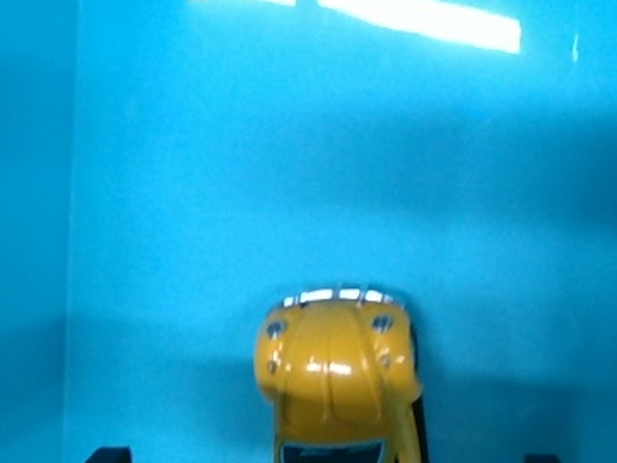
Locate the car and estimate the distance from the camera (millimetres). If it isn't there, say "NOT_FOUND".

column 340, row 458, 179 millimetres

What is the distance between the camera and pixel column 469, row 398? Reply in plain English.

Around 206 millimetres.

